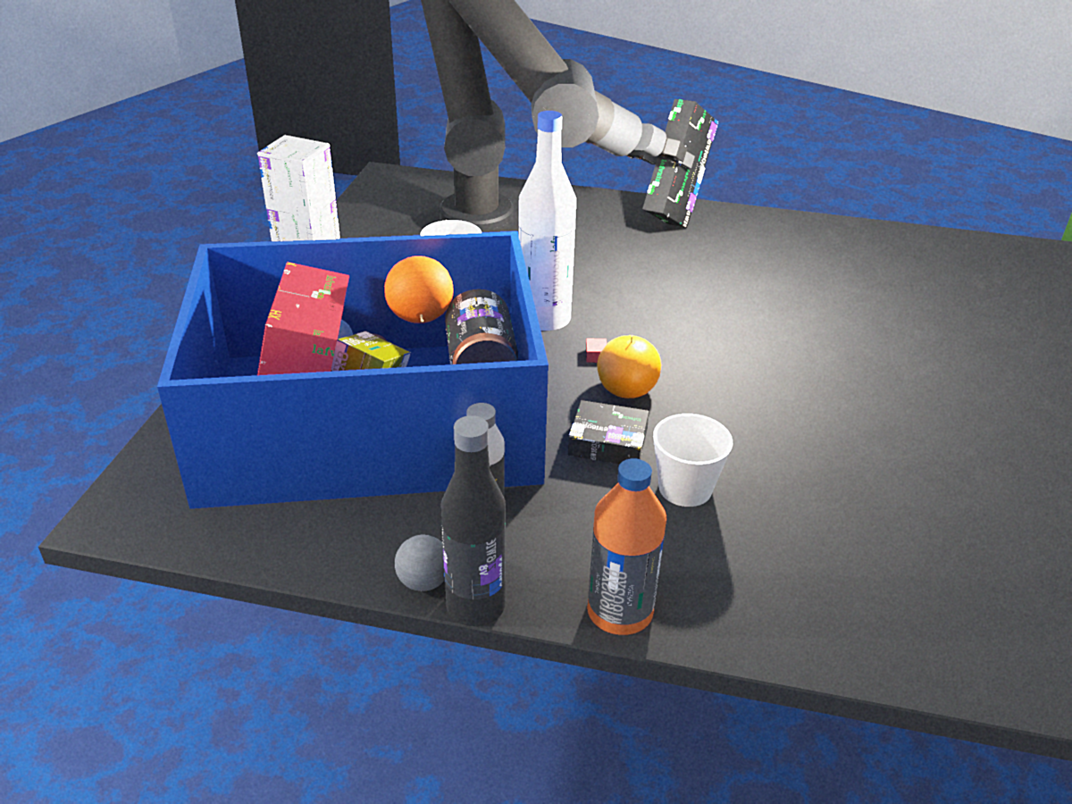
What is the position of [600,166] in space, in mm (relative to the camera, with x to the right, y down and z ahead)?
(230, -837, 3513)

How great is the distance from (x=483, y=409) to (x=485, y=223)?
0.629 meters

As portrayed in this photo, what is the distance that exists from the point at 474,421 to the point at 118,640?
1.262m

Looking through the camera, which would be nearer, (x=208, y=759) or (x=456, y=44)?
(x=456, y=44)

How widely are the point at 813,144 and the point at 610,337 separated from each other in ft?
8.676

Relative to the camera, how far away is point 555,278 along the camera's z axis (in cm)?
135.5

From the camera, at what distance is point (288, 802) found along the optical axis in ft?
5.161

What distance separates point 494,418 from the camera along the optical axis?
103.4cm

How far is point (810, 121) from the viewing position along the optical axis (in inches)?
153.16

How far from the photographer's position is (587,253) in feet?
5.203

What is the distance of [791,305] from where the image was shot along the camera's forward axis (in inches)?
57.98

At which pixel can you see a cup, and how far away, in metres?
[690,447], 1.152 metres

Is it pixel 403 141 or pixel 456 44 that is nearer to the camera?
pixel 456 44

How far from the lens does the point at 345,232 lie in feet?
5.331

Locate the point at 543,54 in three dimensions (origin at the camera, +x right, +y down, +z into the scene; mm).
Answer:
(11, -484, 1378)

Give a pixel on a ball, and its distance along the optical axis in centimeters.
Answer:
(421, 563), 98.0 centimeters

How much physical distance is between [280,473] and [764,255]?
87.8 centimetres

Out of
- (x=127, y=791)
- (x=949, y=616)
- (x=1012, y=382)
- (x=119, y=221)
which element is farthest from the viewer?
(x=119, y=221)

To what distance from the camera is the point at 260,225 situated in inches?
122.50
